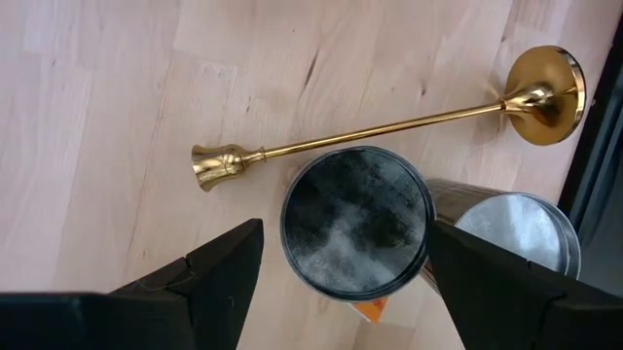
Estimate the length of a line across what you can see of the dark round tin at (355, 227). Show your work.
Physical span ≈ 8.0 cm
Edge pixels: (343, 300), (369, 146)
Span in the image = √((369 − 343)² + (300 − 146)²) = 156 px
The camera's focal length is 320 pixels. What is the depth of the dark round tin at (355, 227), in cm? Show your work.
Distance = focal length × physical span ÷ span in the image = 320 × 8.0 ÷ 156 = 16.4 cm
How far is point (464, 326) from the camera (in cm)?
8.4
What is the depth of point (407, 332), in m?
0.27
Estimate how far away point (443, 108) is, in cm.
24.7
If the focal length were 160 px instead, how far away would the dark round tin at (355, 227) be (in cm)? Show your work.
Distance = focal length × physical span ÷ span in the image = 160 × 8.0 ÷ 156 = 8.2 cm
